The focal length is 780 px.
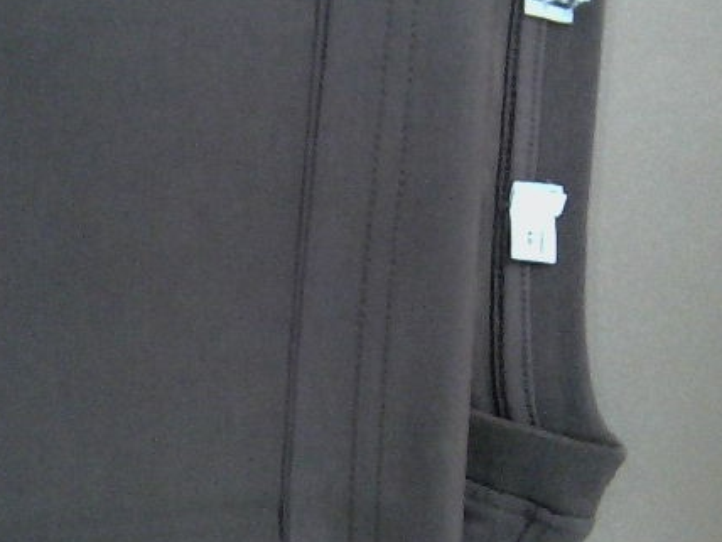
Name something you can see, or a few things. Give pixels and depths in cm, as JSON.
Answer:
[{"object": "white collar tags", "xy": [535, 216], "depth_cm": 19.3}]

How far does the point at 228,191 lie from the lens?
183 mm

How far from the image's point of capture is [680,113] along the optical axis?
202 millimetres

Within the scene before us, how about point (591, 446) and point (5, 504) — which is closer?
point (5, 504)

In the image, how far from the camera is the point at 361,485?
0.184 meters

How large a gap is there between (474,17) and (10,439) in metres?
0.145

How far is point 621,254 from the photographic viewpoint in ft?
0.652

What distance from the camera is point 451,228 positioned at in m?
0.185

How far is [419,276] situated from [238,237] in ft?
0.143

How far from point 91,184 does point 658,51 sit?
0.142 m

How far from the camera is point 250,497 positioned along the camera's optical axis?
0.181 meters

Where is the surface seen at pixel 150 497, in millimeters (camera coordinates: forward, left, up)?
(177, 49, -53)

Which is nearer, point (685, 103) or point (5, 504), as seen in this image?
point (5, 504)

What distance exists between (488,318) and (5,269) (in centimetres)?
11.4

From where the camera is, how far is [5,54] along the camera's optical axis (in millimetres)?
175

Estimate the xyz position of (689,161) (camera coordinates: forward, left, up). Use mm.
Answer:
(202, -82, 27)

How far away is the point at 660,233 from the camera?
7.89 inches
